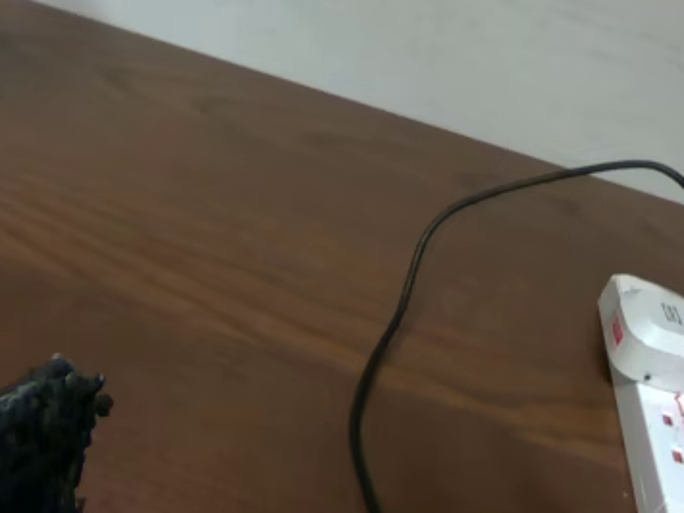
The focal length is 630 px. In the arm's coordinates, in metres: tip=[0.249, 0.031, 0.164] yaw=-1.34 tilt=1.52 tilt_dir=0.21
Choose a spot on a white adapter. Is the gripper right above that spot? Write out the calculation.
White adapter: pixel (661, 344)
Going straight down, the gripper lands: below the picture
Error right in the picture ≈ 0.174 m
Error up in the picture ≈ 0.174 m
Picture right, in the arm's axes = (cos(yaw), sin(yaw)) = (cos(-1.34), sin(-1.34)) = (0.229, -0.973)
Picture up, in the arm's axes = (-sin(yaw), cos(yaw)) = (0.973, 0.229)
Move = error right × picture right + error up × picture up = 0.174 × (0.229, -0.973) + 0.174 × (0.973, 0.229) = (0.209, -0.129) m
Target = tip + move = (0.249, 0.031) + (0.209, -0.129) = (0.458, -0.098) m
Length of the move = √(0.209² + (-0.129)²) = 0.246 m
Lined up (within 0.02 m)? 0.246 ≥ 0.02, so no
